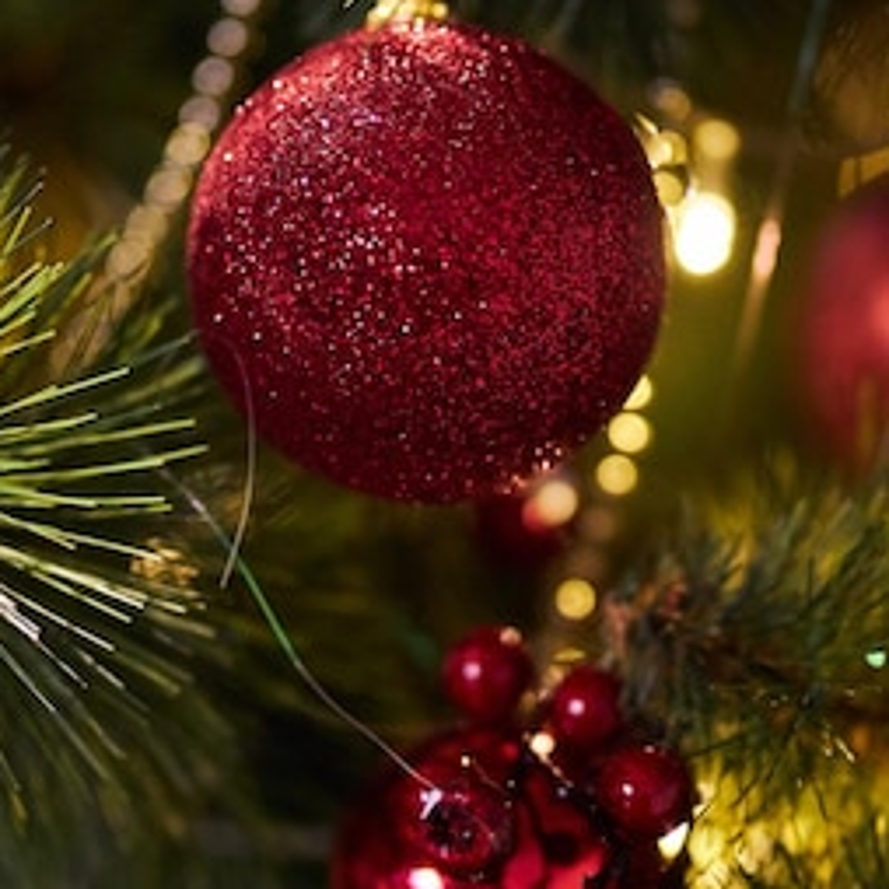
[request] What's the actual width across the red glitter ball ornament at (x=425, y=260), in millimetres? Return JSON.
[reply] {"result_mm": 80}
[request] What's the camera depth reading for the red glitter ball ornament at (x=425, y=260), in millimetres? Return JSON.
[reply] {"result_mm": 548}
